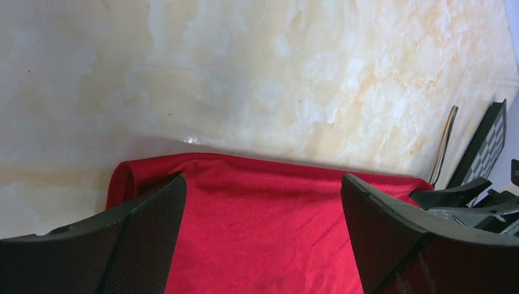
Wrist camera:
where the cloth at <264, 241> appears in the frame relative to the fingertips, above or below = below
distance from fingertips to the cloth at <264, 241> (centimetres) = 10
